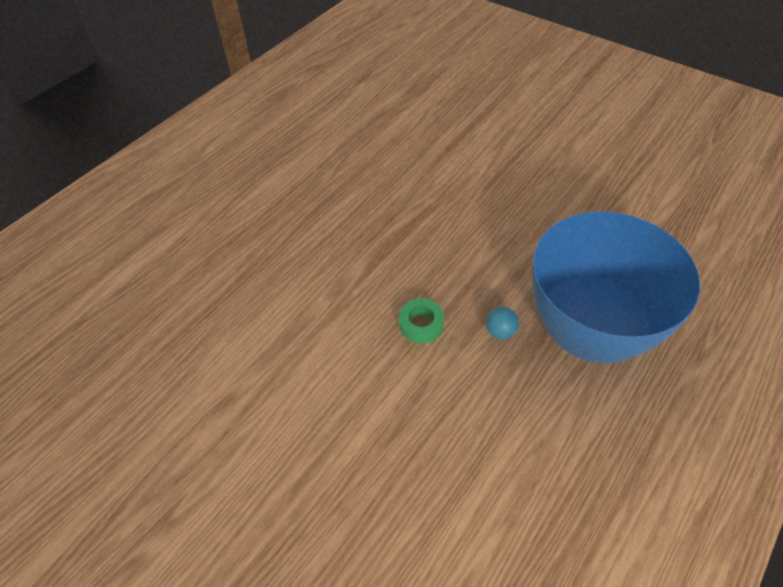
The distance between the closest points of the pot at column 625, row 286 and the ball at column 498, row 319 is 2.5 cm.
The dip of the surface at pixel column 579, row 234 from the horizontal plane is 79 deg.
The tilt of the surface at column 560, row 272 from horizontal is 67 deg.
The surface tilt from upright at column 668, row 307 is 19 deg.
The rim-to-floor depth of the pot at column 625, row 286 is 9.4 cm.
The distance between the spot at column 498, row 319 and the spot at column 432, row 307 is 8.5 cm.
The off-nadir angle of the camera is 37 deg.
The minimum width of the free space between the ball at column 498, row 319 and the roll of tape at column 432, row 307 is 5.1 cm.
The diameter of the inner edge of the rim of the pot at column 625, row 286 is 18.0 cm.
